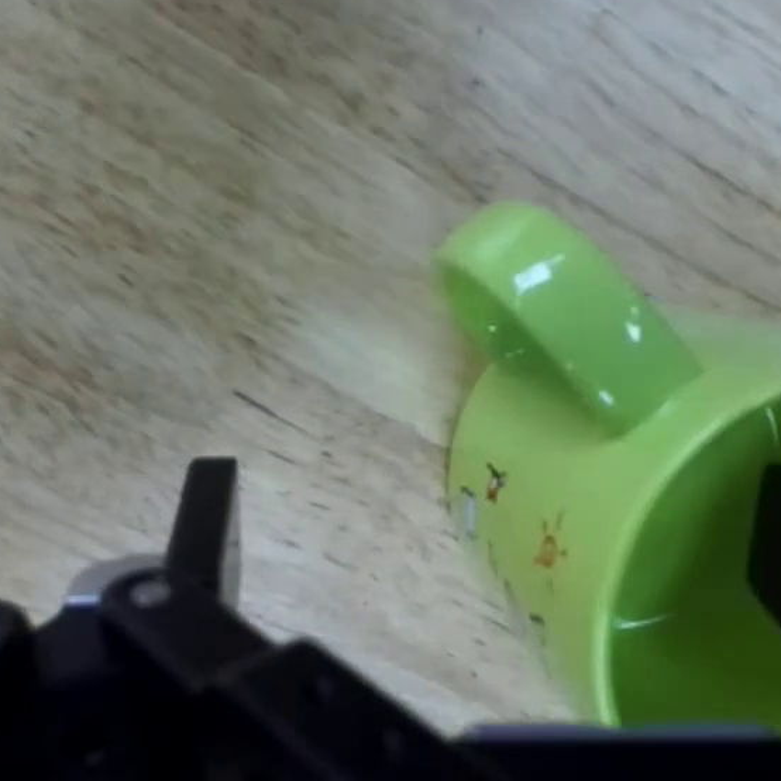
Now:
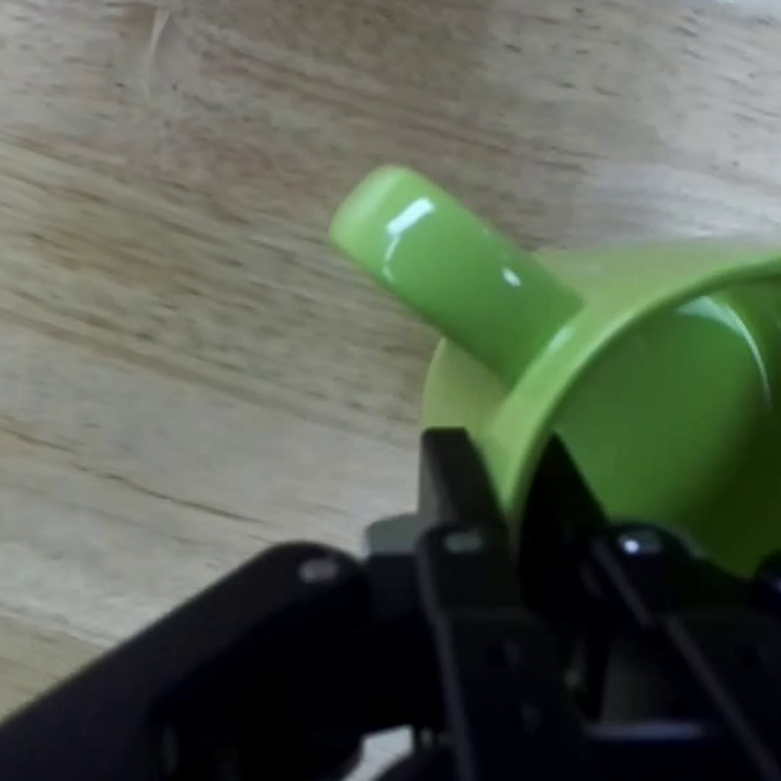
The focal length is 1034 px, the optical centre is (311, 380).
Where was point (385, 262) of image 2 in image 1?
moved
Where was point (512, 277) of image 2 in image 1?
moved
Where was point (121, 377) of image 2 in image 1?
out of view
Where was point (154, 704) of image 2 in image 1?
on the gripper
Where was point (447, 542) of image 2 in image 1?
on the gripper
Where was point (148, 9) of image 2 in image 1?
out of view
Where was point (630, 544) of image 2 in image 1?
on the gripper
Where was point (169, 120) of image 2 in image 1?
out of view
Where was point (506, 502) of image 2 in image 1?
on the gripper
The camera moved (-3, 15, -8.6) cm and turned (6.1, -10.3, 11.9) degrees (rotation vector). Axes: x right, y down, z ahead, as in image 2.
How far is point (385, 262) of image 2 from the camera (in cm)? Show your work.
Match in image 1: it moved, so can't triangulate
Depth ~ 17.0 cm
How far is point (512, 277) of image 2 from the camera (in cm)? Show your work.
Match in image 1: it moved, so can't triangulate
Depth ~ 16.4 cm
